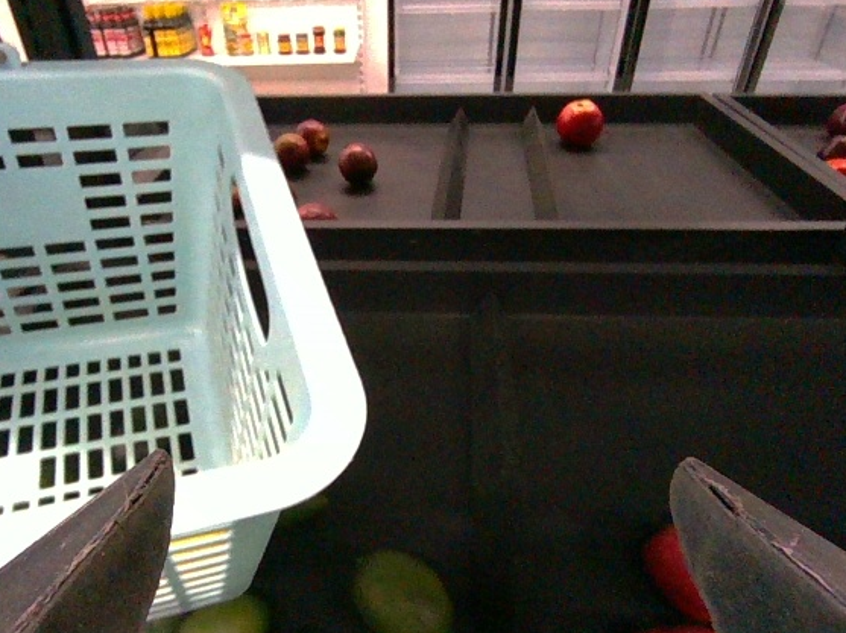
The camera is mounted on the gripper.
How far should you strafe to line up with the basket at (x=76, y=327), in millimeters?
Left by 217 mm.
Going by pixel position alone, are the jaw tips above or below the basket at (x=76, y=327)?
Below.
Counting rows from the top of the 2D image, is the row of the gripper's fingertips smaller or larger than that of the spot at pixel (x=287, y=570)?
Smaller.
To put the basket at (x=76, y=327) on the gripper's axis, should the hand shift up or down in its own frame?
Down.
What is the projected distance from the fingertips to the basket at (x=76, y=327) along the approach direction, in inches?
About 11.6 in.
